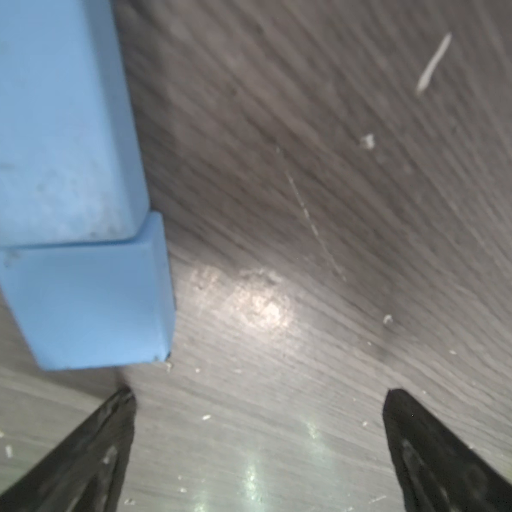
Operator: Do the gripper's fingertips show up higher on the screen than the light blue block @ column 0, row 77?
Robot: No.
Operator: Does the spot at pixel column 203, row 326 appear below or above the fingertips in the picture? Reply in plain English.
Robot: In the picture, the spot at pixel column 203, row 326 is above the fingertips.
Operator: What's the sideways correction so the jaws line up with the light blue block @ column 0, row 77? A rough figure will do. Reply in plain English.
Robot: Probably 3 cm left.
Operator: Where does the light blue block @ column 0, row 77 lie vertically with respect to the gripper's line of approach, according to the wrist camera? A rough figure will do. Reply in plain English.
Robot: It's 9 cm up.
